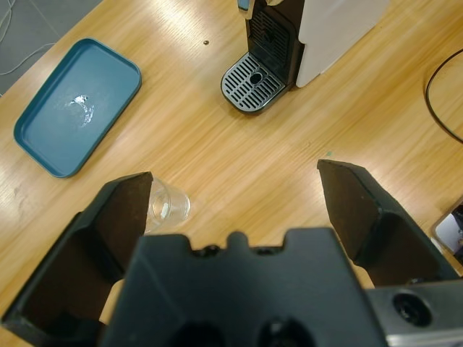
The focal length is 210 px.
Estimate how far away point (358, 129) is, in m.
0.321
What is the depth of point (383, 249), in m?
0.080
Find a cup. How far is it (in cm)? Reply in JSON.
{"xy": [169, 205], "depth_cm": 29.5}
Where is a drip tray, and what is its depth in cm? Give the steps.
Location: (251, 87)
Edges: (231, 67), (269, 105)
Apparent span = √((269 - 231)² + (105 - 67)²) = 54 px
Real span ≈ 8.4 cm
Distance = focal length · real span / apparent span = 210 · 8.4 / 54 = 32.7 cm
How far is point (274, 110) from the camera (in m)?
0.340
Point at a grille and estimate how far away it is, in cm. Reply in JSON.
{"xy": [269, 34], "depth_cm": 26.0}
